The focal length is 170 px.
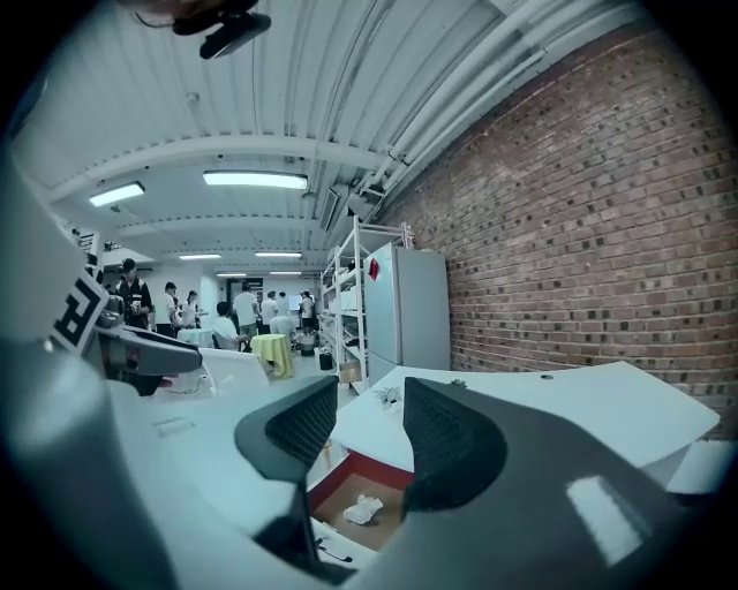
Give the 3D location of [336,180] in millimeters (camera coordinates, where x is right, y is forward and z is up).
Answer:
(-505, 2121, 1549)

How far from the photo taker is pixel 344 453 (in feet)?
1.448

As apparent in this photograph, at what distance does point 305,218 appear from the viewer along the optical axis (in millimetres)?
2967

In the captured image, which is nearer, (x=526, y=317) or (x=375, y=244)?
(x=526, y=317)

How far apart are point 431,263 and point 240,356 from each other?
4.365 ft

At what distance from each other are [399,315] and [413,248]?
0.946 metres

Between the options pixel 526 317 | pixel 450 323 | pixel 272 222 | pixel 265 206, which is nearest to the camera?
pixel 526 317

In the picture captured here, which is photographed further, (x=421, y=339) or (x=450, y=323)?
(x=450, y=323)

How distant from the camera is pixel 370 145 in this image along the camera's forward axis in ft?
5.157

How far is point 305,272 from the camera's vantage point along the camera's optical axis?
176.09 inches

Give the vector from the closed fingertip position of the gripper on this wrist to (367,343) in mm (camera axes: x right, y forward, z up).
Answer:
(-43, 1400, -398)

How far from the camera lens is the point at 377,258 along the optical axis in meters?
1.283

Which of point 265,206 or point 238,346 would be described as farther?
point 265,206

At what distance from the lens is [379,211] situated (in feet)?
8.021

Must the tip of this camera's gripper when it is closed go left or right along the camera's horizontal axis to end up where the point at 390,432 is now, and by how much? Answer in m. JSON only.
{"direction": "right", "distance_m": 0.053}

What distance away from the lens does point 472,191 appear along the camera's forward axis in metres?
1.083

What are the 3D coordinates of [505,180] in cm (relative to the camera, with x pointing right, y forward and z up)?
(84.7, 83.6, 72.2)

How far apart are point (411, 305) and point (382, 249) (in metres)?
0.447

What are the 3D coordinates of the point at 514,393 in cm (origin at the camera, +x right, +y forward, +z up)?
(49.4, 45.6, -35.0)

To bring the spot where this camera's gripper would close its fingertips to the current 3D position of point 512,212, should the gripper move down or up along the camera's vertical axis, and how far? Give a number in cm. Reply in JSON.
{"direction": "up", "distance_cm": 54.6}

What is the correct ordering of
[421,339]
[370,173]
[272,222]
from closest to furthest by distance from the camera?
1. [421,339]
2. [370,173]
3. [272,222]

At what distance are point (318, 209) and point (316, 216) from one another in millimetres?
249

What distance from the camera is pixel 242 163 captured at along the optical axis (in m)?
1.481

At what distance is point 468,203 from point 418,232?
2.086ft

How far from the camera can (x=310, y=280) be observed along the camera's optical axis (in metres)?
4.541

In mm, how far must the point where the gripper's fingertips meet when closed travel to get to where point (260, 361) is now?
868

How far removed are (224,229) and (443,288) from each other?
4.281m
